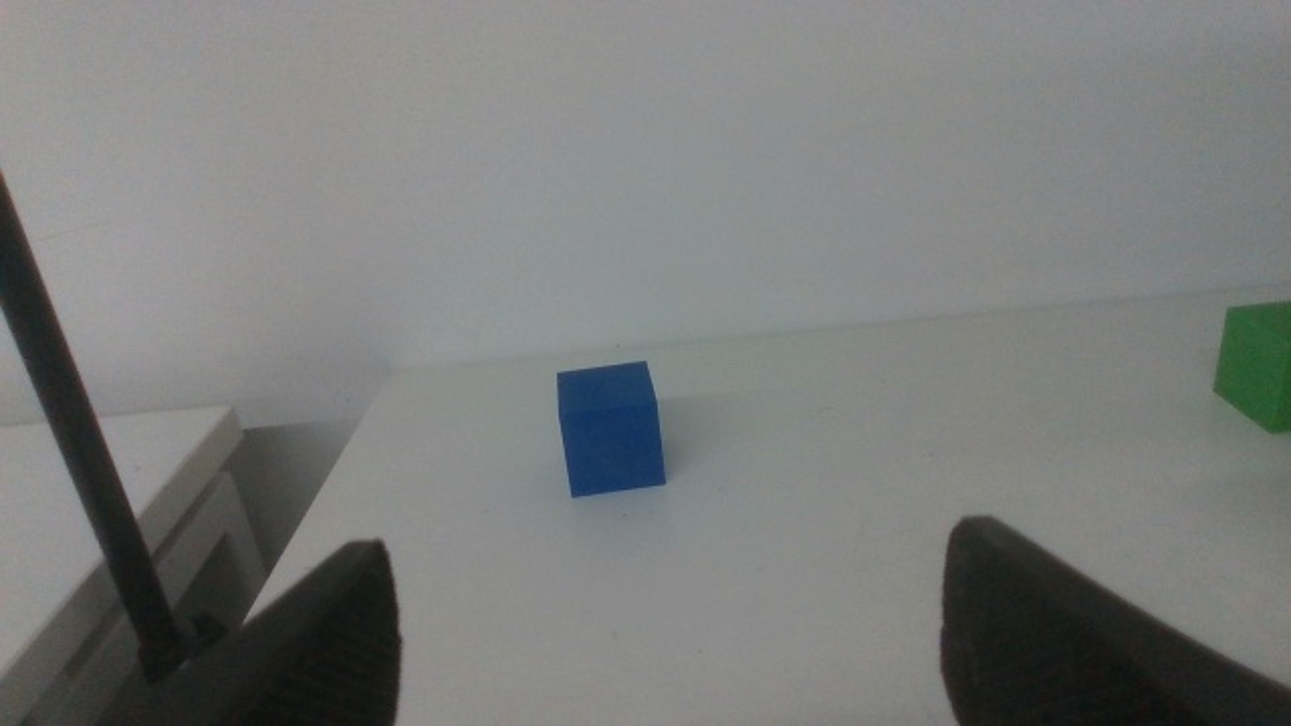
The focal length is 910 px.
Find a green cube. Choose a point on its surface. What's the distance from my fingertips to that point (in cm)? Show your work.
Where the fingertips would meet: at (675, 601), depth ~ 11.9 cm
Green cube: at (1257, 364), depth ~ 48.2 cm
Ahead = object depth - fingertip depth = 48.2 - 11.9 = 36.3 cm
Right of the fingertips ~ 31.8 cm
Down from the fingertips ~ -3.1 cm
Straight-line distance = sqrt(ahead**2 + right**2 + down**2) = sqrt(36.3**2 + 31.8**2 + (-3.1)**2) = 48.4 cm
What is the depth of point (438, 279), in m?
0.644
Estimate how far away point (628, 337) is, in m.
0.664
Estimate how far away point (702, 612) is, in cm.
39.4
